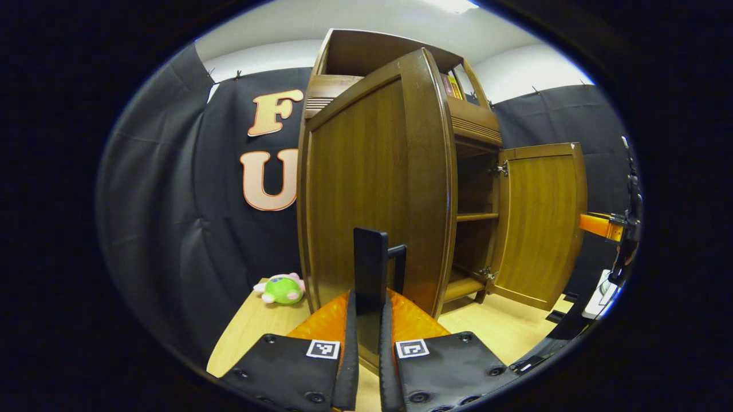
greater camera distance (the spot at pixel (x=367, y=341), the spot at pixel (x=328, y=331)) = The spot at pixel (x=367, y=341).
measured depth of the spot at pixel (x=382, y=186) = 17.4 cm.
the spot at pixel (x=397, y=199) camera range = 15.7 cm.
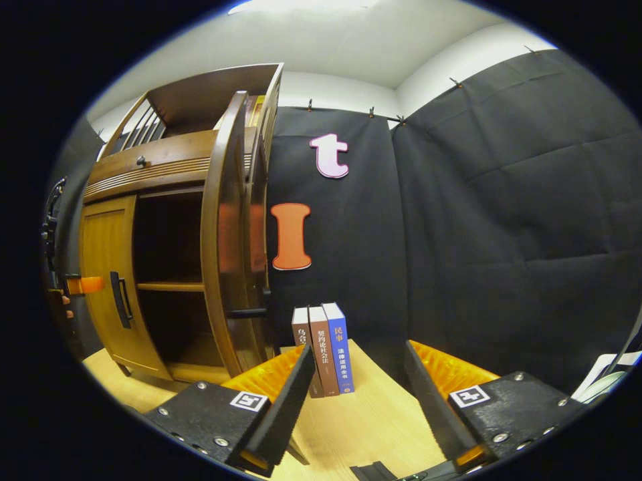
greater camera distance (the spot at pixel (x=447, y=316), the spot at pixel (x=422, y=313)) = The spot at pixel (x=422, y=313).
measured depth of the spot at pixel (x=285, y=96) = 157.6 cm.
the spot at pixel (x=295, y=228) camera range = 95.0 cm.
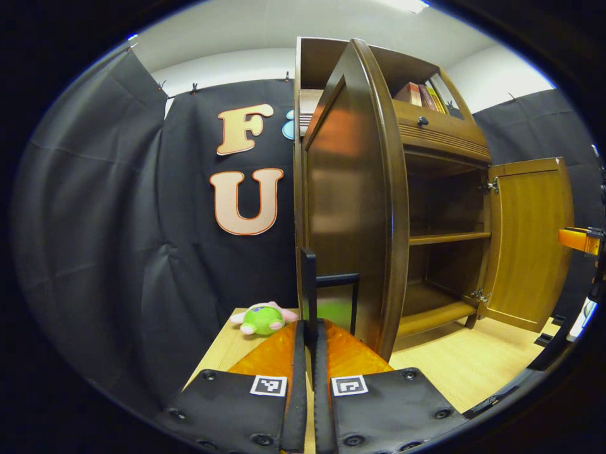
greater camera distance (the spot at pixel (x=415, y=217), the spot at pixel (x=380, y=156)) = The spot at pixel (x=415, y=217).
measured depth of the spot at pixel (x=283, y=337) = 10.6 cm.
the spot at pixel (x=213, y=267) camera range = 85.1 cm.
